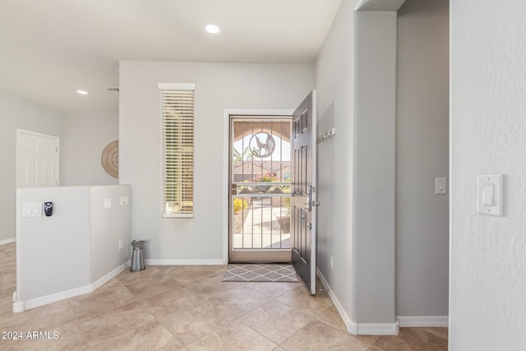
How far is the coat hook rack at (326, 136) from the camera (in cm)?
241.0
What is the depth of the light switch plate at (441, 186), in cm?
184.6
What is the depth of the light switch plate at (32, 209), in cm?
213.9
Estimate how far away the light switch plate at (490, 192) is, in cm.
69.7
